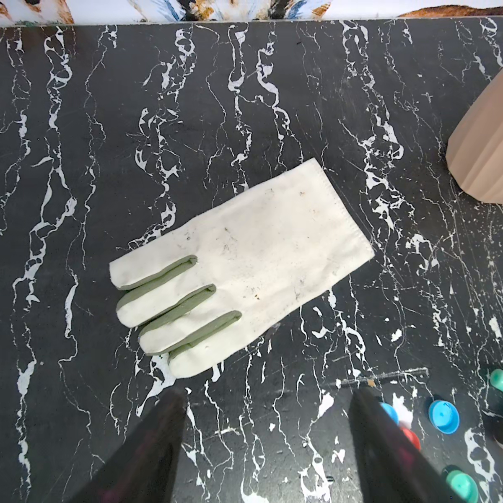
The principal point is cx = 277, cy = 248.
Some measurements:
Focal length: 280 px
<question>Hey, could you tell me where the white gardening glove sits relative to the gripper camera? Give me x, y, z in cm, with the axes defined as x right, y down, z forward.</question>
<answer>(-1.3, 1.0, 29.7)</answer>
